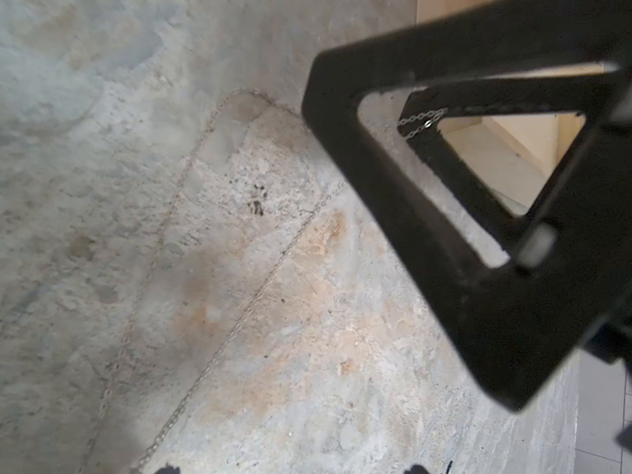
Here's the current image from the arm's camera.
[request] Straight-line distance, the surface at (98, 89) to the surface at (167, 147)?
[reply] 22mm
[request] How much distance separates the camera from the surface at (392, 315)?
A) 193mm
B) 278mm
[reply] A) 193mm
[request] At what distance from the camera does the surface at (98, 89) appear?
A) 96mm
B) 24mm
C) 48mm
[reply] A) 96mm
